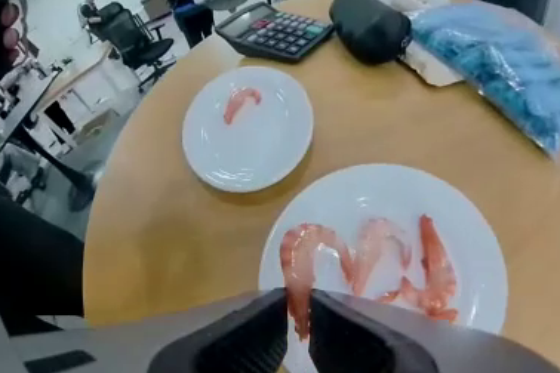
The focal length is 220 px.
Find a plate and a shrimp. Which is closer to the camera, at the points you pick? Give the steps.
Plate: at (245, 154), depth ≈ 18.4 cm
Shrimp: at (242, 95), depth ≈ 22.7 cm
Compare the depths: 18.4 < 22.7
Closer: plate
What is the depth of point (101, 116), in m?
1.719
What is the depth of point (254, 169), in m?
0.171
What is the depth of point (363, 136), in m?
0.190
